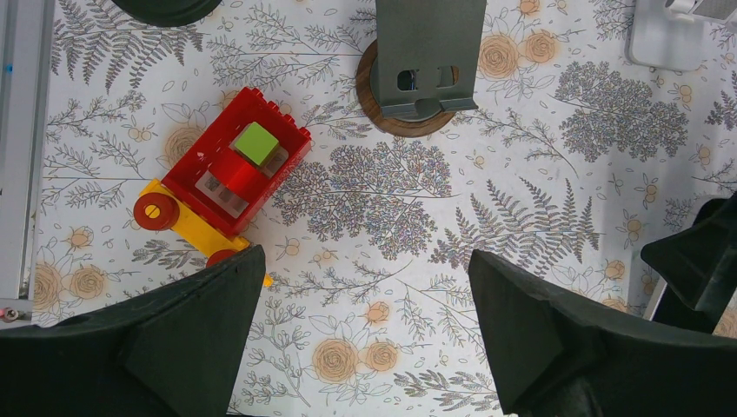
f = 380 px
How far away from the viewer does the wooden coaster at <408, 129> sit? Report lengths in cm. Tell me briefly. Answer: The wooden coaster at <408, 129> lies at roughly 32.2 cm from the camera.
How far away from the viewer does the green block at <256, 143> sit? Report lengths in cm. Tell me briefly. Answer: The green block at <256, 143> lies at roughly 29.1 cm from the camera.
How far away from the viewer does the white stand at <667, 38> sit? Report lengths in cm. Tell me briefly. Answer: The white stand at <667, 38> lies at roughly 33.1 cm from the camera.
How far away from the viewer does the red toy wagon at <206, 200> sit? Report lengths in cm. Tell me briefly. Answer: The red toy wagon at <206, 200> lies at roughly 30.1 cm from the camera.
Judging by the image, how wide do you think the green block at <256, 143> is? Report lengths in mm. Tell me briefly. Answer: A grasp on the green block at <256, 143> requires a jaw opening of about 28 mm.
